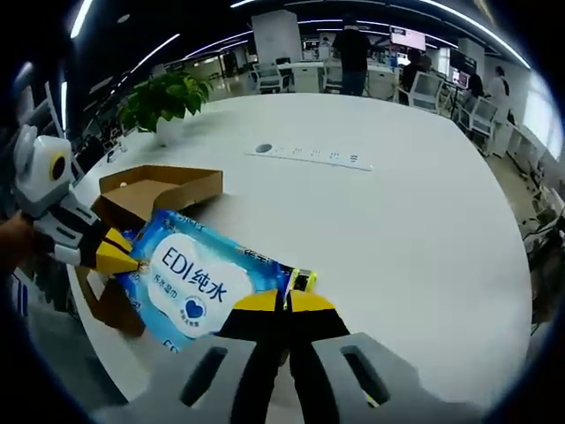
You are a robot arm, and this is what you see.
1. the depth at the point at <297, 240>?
249 mm
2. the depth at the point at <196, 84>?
530 mm
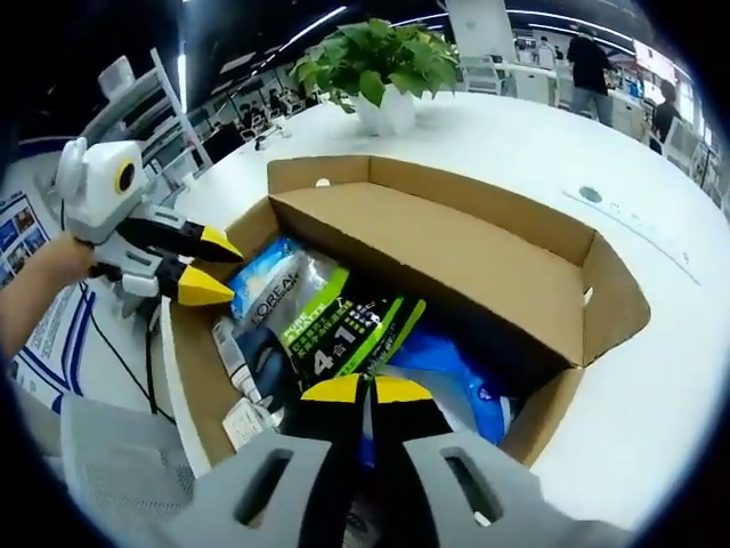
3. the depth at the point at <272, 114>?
4793 mm
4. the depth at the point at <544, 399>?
70 mm
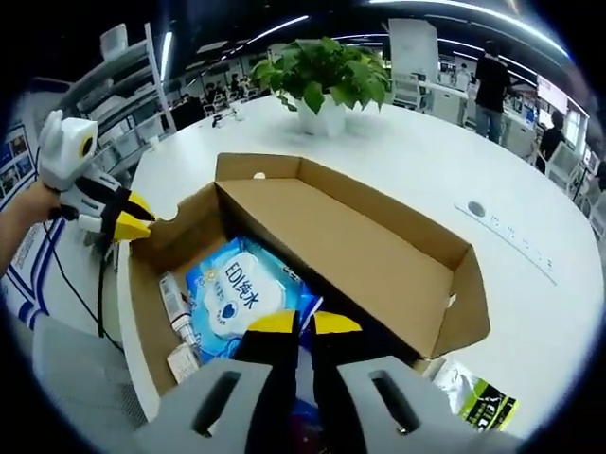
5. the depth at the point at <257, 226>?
185 mm
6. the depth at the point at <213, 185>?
246 mm
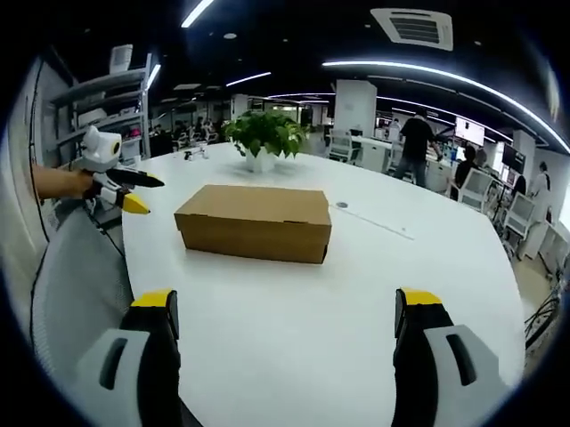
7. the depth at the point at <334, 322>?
232 mm
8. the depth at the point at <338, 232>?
446 mm
